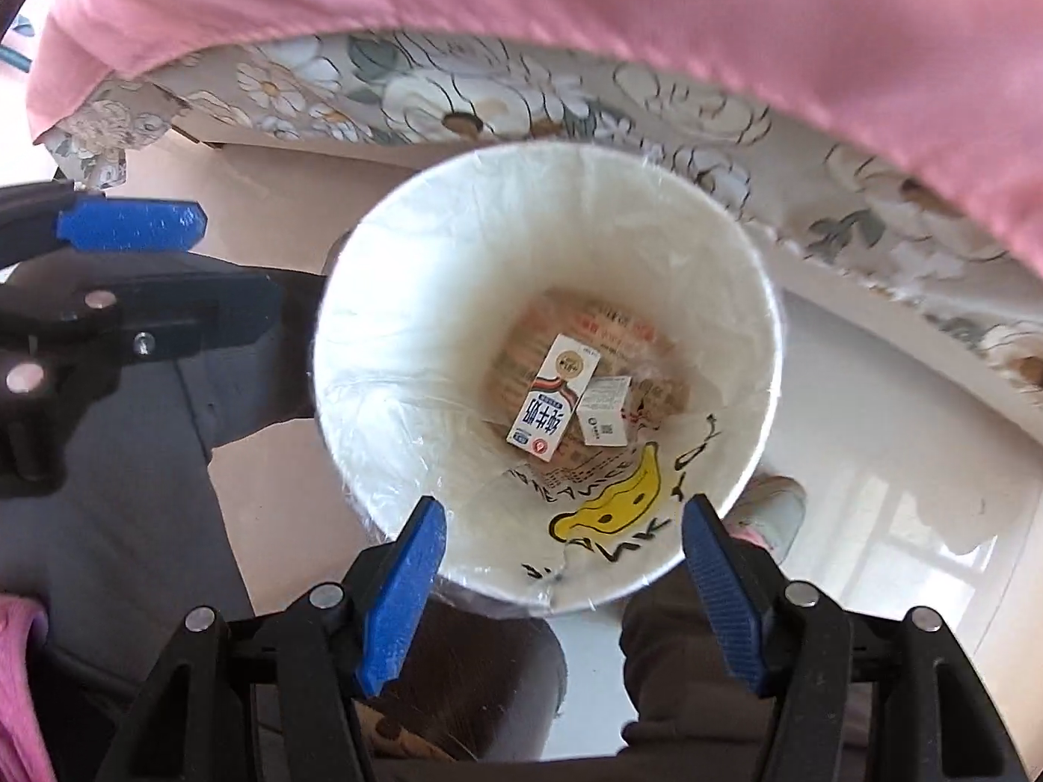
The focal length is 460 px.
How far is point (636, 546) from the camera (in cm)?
24.3
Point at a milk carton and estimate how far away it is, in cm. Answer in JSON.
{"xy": [552, 398], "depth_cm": 45.1}
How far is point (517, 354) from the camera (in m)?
0.47
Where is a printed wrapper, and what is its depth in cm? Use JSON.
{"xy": [522, 345], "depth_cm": 46.4}
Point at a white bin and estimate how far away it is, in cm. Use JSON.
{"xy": [388, 323], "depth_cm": 29.5}
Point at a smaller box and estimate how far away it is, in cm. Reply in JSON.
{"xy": [605, 413], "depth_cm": 42.8}
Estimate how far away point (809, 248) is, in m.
0.21
